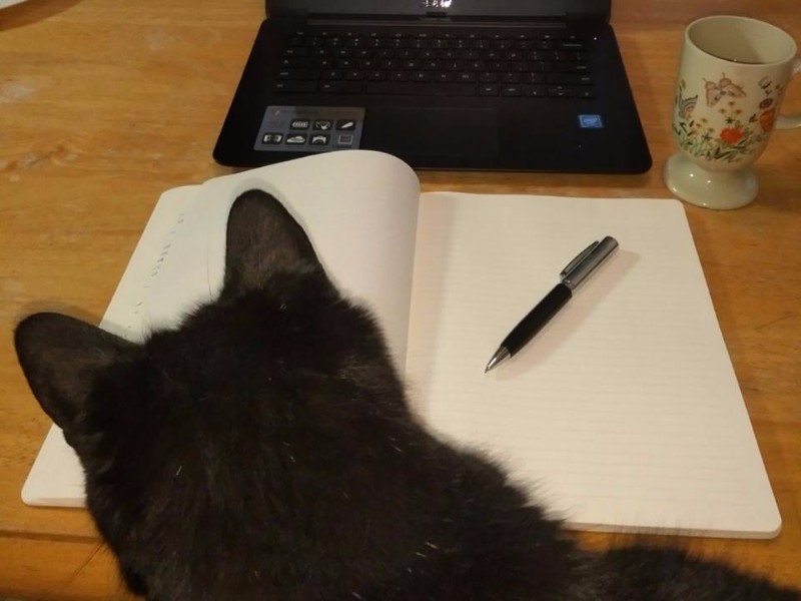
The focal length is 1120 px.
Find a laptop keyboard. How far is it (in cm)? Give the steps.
Pixel: (438, 65)
Endpoints: (281, 62), (588, 65)
Span in pixels = √((588 − 281)² + (65 − 62)²) = 307 px
True span ≈ 25.8 cm
Depth = focal length × true span / span in pixels = 1120 × 25.8 / 307 = 94.1 cm
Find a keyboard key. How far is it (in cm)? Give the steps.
Pixel: (422, 88)
Endpoints: (366, 88), (475, 89)
Span in pixels = √((475 − 366)² + (89 − 88)²) = 109 px
True span ≈ 8.9 cm
Depth = focal length × true span / span in pixels = 1120 × 8.9 / 109 = 91.4 cm
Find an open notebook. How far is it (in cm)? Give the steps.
Pixel: (456, 307)
Endpoints: (149, 222), (750, 427)
Span in pixels = √((750 − 149)² + (427 − 222)²) = 635 px
True span ≈ 42.0 cm
Depth = focal length × true span / span in pixels = 1120 × 42.0 / 635 = 74.1 cm
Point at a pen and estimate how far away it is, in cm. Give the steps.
Pixel: (554, 298)
Endpoints: (485, 372), (612, 237)
Span in pixels = √((612 − 485)² + (372 − 237)²) = 185 px
True span ≈ 12.4 cm
Depth = focal length × true span / span in pixels = 1120 × 12.4 / 185 = 75.1 cm
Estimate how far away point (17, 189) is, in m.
0.866
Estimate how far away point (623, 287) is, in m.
0.767
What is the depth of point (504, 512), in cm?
64.0
